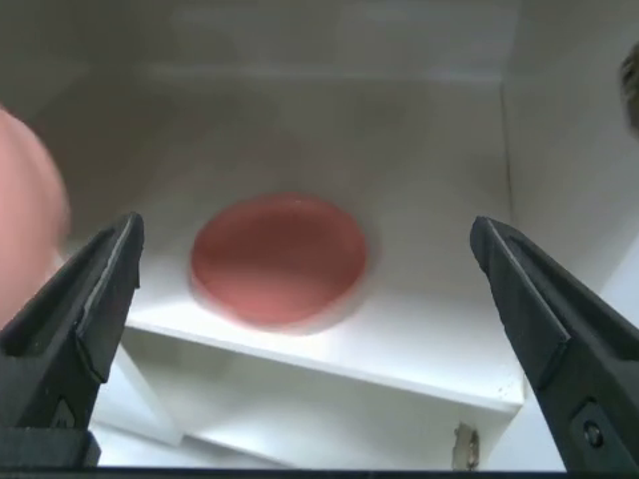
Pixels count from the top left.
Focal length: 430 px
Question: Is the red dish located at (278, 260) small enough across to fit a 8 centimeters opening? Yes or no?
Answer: No

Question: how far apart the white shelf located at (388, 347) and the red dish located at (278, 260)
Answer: 13.7 centimeters

